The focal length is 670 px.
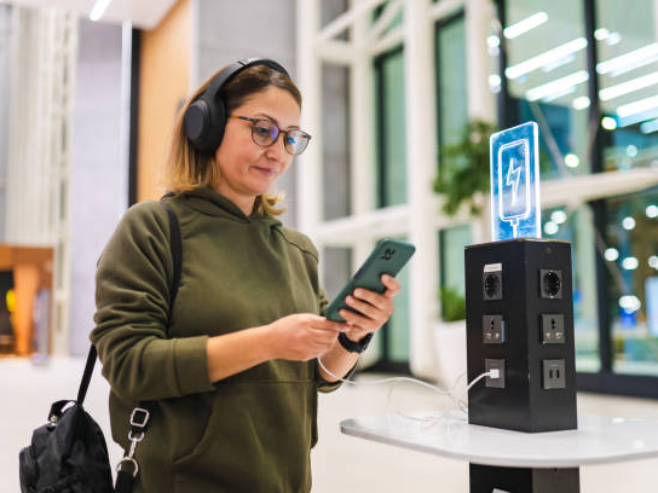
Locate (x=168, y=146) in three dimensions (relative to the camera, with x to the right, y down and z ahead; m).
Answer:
(-0.31, -0.19, 1.30)

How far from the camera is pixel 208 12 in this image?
27.6 ft

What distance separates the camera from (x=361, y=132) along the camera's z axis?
8.81 meters

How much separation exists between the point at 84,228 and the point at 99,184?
997 mm

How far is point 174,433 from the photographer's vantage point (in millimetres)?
1063

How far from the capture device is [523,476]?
129cm

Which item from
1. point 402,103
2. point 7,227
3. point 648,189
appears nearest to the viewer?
point 648,189

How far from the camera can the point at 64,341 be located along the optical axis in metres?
12.1

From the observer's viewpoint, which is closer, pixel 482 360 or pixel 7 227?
pixel 482 360

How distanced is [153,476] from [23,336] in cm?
1247

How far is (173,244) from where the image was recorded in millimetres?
1119

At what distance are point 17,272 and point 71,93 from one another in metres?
3.49

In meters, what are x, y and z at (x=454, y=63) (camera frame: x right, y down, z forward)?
(1.38, -2.02, 7.36)

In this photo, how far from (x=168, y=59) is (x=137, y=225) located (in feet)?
25.9

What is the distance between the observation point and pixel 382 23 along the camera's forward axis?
8.33 meters

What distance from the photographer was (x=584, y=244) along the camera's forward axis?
18.7ft

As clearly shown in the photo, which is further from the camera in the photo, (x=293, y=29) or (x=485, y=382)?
(x=293, y=29)

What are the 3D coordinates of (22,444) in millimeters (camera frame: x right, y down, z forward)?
(-1666, 1074, 3633)

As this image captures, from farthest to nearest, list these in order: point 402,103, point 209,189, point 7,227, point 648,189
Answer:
point 7,227 → point 402,103 → point 648,189 → point 209,189

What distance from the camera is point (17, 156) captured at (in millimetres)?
10977

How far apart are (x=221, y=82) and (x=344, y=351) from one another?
55cm

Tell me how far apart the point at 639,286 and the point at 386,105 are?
14.1 feet

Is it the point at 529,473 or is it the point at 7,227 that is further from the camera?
the point at 7,227
